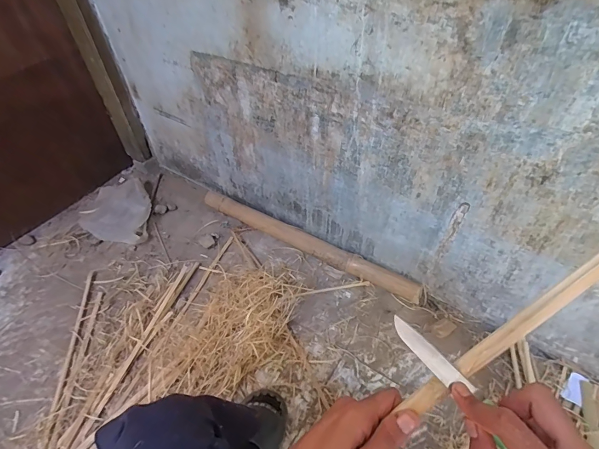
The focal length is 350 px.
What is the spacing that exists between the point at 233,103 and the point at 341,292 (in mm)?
697

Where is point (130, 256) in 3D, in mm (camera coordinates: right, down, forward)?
(-615, 118, 1303)

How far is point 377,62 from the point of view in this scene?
0.741m

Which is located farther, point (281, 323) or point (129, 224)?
point (129, 224)

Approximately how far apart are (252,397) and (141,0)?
1169 millimetres

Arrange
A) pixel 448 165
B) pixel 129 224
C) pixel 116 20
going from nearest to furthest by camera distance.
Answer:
1. pixel 448 165
2. pixel 116 20
3. pixel 129 224

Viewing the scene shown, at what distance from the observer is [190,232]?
136.9 centimetres

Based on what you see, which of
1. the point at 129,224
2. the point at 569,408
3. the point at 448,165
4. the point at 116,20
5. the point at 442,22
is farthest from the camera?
the point at 129,224

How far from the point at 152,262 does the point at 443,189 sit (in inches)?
39.89

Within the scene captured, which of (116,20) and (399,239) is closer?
(399,239)

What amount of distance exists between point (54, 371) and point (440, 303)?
3.865ft

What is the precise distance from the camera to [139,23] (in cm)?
110.7

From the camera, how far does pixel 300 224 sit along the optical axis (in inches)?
50.41

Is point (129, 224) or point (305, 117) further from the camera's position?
point (129, 224)

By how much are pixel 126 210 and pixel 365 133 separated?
106.1cm

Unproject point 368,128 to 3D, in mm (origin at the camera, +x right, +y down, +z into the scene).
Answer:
(172, -236, 858)

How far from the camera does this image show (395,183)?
0.917m

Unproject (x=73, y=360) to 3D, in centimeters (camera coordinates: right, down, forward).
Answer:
(-65.8, 39.9, 104.9)

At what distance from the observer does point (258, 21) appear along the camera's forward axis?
33.66 inches

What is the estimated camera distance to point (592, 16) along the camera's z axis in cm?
50.5

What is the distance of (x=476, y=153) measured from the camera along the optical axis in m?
0.739

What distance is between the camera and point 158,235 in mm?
1359

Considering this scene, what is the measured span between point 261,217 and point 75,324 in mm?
684
